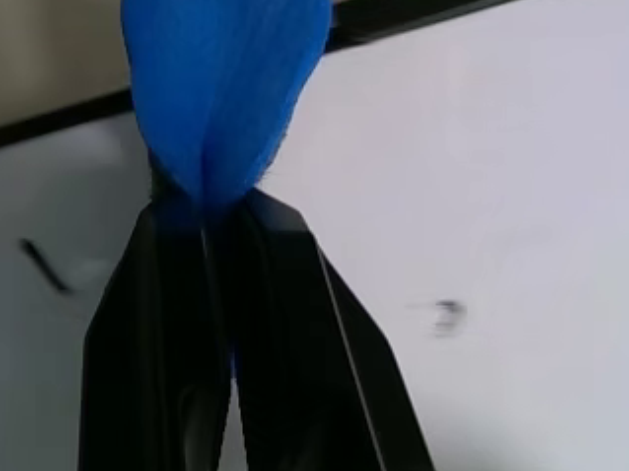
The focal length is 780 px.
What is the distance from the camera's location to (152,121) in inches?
4.65

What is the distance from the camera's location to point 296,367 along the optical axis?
8.7 cm

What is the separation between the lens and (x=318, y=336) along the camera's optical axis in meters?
0.09

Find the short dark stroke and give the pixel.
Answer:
[42, 267]

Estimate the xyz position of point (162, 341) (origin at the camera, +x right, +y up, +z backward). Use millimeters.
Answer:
(-17, -12, -86)

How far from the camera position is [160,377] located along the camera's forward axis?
8.0cm

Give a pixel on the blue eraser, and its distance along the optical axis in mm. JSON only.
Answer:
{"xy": [225, 67], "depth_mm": 118}

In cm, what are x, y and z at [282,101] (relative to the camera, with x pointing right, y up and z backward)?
(-0.5, 2.0, -11.5)

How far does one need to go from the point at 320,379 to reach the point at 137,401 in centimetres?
2.0

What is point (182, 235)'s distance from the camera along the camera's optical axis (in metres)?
0.11

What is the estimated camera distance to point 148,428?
0.07 m

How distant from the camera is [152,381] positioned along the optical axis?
80 millimetres

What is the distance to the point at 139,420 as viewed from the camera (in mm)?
76
